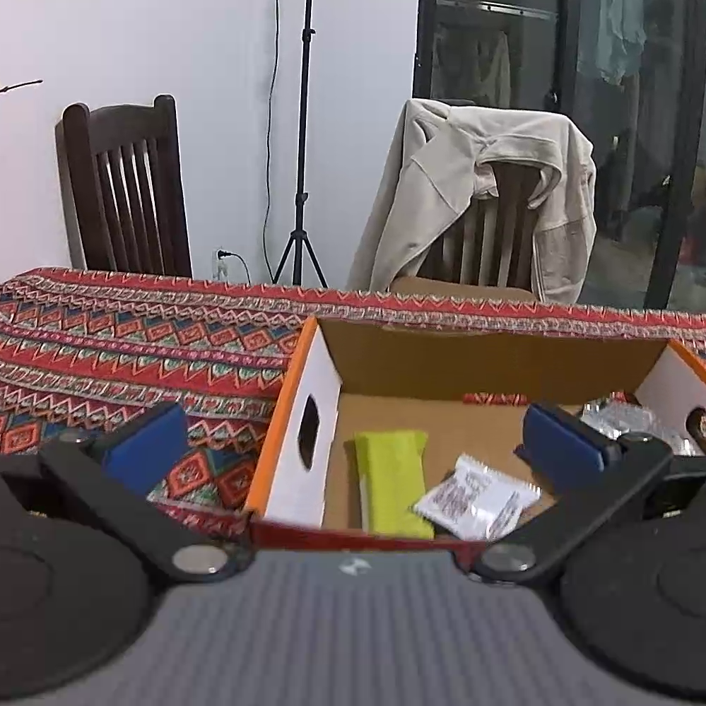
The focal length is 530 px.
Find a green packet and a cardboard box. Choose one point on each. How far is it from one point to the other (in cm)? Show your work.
Green packet: pixel (393, 480), depth ~ 31.6 cm
Cardboard box: pixel (305, 420), depth ~ 33.5 cm
Offset across the image ~ 6.6 cm
Depth offset = 33.5 - 31.6 = 1.9 cm
Distance = sqrt(offset across the image**2 + depth offset**2) = sqrt(6.6**2 + 1.9**2) = 6.9 cm
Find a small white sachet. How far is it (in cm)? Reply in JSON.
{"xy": [478, 498], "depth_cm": 30.8}
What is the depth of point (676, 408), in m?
0.38
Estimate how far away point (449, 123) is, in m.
1.22
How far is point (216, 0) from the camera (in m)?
1.27
